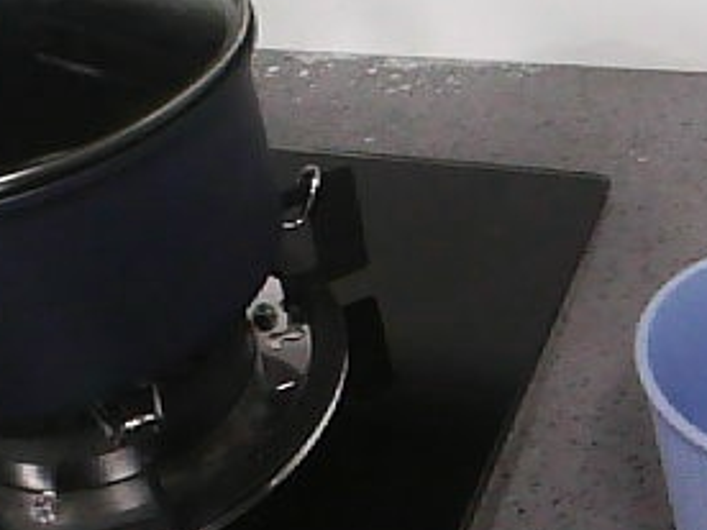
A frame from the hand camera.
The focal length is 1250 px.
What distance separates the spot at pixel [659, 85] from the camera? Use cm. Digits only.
58.1
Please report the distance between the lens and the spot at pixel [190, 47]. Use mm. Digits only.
353
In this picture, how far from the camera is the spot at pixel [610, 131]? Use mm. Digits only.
560
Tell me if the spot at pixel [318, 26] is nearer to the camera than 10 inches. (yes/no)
no
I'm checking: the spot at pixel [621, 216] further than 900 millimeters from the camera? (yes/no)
no
